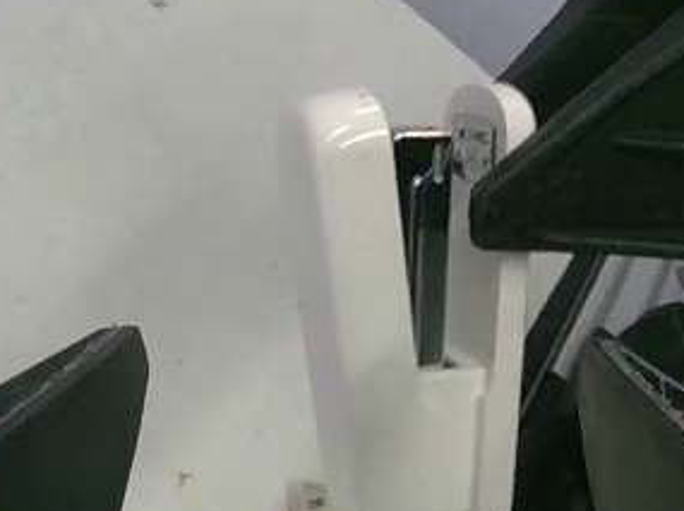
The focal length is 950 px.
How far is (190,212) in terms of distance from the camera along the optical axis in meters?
0.531

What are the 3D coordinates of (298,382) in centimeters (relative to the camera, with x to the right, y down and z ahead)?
(-2.2, 6.7, 50.2)

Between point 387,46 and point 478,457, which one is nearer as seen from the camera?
point 478,457

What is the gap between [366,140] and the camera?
0.183 metres

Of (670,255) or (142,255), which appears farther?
(142,255)

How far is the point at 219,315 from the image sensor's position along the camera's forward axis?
503 mm

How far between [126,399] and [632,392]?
0.074 m

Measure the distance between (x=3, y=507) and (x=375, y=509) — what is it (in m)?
0.116

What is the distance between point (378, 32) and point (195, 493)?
15.14 inches

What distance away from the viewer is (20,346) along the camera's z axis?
1.463ft

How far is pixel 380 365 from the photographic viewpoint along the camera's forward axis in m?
0.196

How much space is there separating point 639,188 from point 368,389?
0.231 feet

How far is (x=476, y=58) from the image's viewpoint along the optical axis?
774mm

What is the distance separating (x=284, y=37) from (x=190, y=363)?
0.866 ft

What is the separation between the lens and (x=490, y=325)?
0.664 ft

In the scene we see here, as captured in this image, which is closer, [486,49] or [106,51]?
[106,51]

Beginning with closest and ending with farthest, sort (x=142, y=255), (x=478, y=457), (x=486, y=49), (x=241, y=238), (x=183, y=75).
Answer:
(x=478, y=457)
(x=142, y=255)
(x=241, y=238)
(x=183, y=75)
(x=486, y=49)

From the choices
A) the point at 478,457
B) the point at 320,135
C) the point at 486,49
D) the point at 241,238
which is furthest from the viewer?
the point at 486,49

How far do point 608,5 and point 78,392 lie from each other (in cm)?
16.3

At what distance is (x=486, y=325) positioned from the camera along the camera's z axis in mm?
203

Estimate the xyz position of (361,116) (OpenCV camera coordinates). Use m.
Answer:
(0.004, -0.027, 0.184)

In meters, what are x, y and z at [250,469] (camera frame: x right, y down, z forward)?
(-0.044, 0.104, 0.464)

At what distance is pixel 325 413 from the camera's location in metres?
0.209
